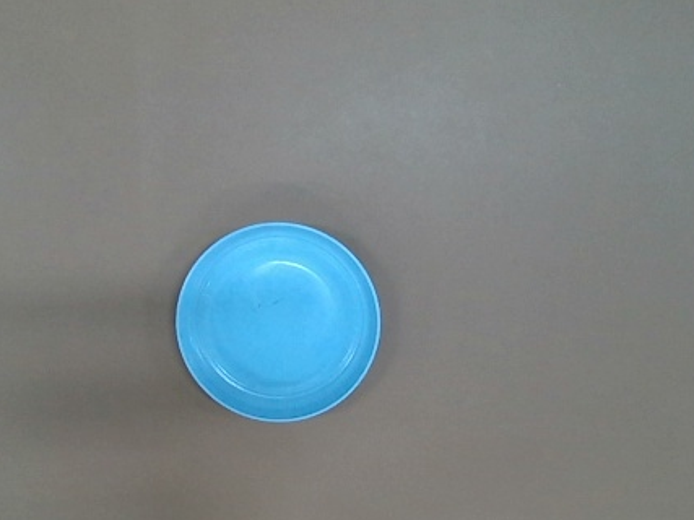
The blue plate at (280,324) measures 200 millimeters across.
